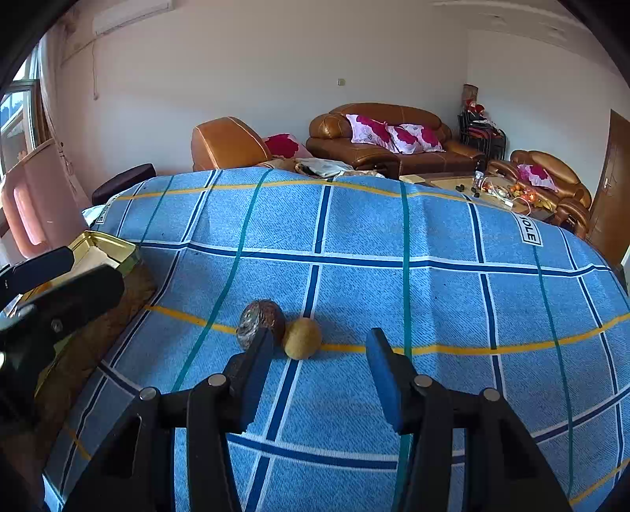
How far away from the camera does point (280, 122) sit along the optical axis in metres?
2.13

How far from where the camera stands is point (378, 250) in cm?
20.6

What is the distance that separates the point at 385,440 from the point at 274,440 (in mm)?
66

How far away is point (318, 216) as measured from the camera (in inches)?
8.75

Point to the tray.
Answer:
(106, 244)

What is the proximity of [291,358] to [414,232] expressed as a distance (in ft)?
0.49

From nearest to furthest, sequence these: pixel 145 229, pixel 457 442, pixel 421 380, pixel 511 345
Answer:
pixel 421 380, pixel 457 442, pixel 511 345, pixel 145 229

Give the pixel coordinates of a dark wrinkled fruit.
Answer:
(261,322)

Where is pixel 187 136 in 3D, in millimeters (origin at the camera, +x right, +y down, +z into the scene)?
(-1242, -1283, 1793)

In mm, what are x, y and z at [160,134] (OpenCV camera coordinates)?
(-1478, -1286, 1643)

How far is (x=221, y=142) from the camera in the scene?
1013 mm

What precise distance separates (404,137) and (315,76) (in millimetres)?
1137

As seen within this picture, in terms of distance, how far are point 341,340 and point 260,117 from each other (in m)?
2.49

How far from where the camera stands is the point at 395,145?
199.6cm

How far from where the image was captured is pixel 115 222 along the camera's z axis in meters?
0.28

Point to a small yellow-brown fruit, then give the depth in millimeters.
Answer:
[302,338], 152 millimeters

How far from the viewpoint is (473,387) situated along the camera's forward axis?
0.13m

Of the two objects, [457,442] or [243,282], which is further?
[243,282]

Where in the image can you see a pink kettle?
(31,208)

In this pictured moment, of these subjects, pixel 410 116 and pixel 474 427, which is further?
pixel 410 116

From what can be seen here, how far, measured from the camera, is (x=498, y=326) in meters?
0.15
